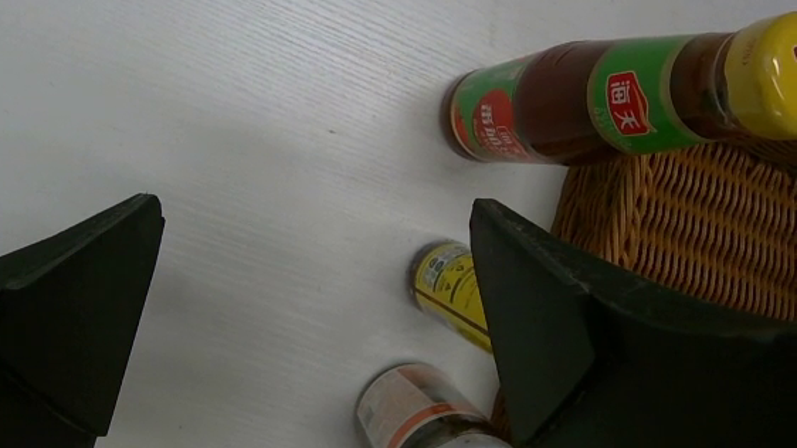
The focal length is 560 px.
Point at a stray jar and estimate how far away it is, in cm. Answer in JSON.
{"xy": [584, 102], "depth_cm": 20.0}
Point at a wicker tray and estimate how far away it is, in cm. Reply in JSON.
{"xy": [701, 219], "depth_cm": 34.6}
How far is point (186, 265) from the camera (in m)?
0.292
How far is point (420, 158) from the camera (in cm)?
31.7
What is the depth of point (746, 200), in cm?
35.0
